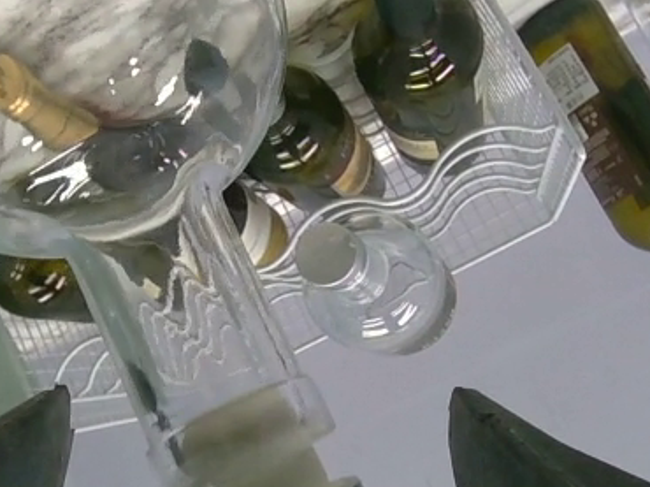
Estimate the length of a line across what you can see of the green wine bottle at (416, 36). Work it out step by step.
Actual size ~ 7.0 cm
Edges: (353, 36), (482, 36)
Size in the image = 482 - 353 = 129 px
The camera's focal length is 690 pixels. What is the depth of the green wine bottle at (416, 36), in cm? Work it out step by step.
Depth = focal length * actual size / size in the image = 690 * 7.0 / 129 = 37.4 cm
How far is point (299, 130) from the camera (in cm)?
40.1
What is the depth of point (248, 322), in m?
0.122
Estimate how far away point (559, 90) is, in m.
0.536
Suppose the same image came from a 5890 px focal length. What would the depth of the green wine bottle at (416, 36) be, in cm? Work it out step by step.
Depth = focal length * actual size / size in the image = 5890 * 7.0 / 129 = 319.6 cm
